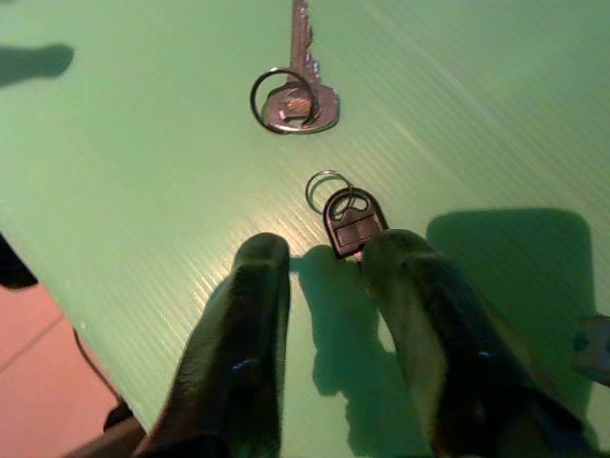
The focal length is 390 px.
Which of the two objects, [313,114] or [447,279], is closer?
[447,279]

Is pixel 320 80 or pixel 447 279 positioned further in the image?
pixel 320 80

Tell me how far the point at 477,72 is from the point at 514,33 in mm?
19

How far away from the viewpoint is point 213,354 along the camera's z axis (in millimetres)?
61

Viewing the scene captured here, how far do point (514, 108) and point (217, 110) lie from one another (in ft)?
0.36

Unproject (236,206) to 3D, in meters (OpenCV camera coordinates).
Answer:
(-0.026, -0.008, 0.148)

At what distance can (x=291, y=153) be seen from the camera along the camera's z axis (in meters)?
0.15

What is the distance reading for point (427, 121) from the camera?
0.465 ft

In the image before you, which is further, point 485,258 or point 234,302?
point 485,258

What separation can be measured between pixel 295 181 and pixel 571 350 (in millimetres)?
108

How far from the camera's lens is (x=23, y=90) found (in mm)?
167

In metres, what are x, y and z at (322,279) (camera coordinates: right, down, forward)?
(0.006, 0.019, 0.139)

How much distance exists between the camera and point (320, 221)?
14.3 centimetres

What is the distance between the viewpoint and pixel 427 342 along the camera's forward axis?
6.6cm

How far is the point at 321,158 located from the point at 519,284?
0.08 metres

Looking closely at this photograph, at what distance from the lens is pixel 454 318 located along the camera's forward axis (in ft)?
0.20

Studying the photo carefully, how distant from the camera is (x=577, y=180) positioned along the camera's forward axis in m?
0.13
